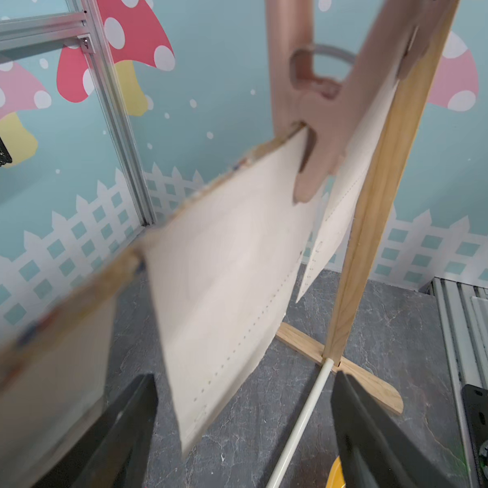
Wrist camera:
Exercise: find the lateral displacement from the fingertips to the white rod seen at column 290, row 448. Report lengths in cm.
Answer: Right 6.5 cm.
Tell me whether the hand should shift up or down, as the wrist camera sees it, to point at the white rod seen at column 290, row 448.
Answer: Down.
Moving forward 30 cm along where it's aimed, does the hand stay short of the white rod seen at column 290, row 448?
Answer: No.
